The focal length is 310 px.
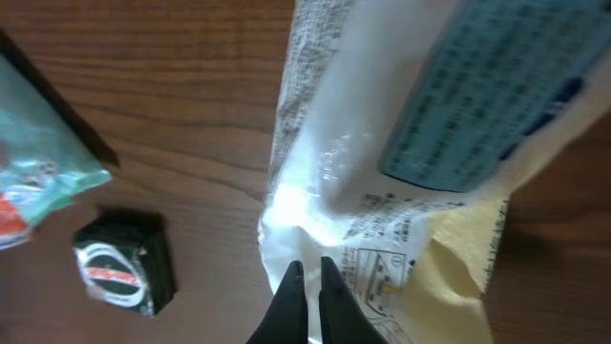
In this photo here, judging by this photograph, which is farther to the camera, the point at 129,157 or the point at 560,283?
the point at 129,157

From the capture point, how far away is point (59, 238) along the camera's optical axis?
0.27 metres

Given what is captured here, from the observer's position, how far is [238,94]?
17.5cm

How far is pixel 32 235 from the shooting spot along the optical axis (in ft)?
0.92

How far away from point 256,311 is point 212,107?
0.499 ft

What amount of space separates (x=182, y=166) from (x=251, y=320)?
0.13 meters

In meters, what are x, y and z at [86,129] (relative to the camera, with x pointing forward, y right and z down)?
(0.217, -0.153, -0.029)

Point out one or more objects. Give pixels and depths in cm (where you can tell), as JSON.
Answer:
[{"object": "teal wrapper", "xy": [38, 182], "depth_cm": 20.1}, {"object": "white-and-yellow plastic snack bag", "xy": [382, 192]}]

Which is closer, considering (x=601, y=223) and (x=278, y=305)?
(x=278, y=305)

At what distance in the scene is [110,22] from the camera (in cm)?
18.3

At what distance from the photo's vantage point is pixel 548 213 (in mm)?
149

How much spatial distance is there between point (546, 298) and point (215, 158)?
0.20 metres

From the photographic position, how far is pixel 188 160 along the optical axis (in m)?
0.20

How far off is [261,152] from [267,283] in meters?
0.10

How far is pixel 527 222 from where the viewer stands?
0.15 metres

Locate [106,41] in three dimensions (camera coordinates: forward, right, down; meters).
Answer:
(0.188, -0.120, -0.079)

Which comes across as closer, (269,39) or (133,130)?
(269,39)

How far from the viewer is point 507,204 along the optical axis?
0.15m
